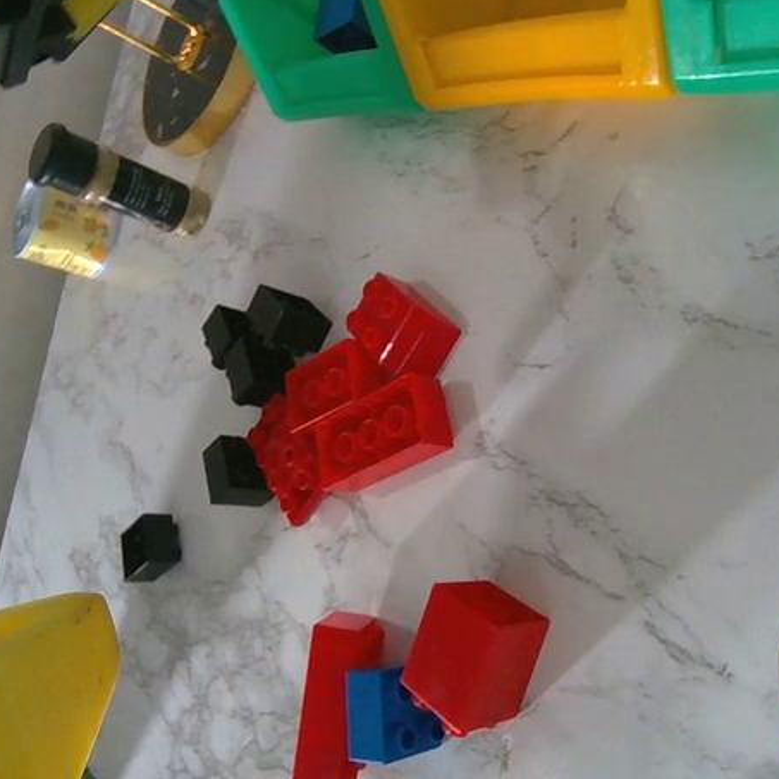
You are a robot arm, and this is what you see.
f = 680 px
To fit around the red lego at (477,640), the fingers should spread 0.043 m.
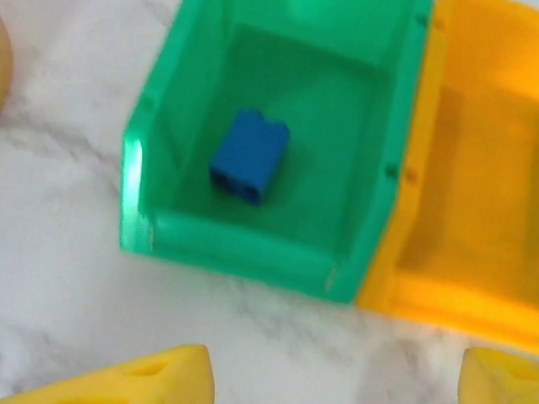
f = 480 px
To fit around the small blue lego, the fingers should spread 0.032 m.
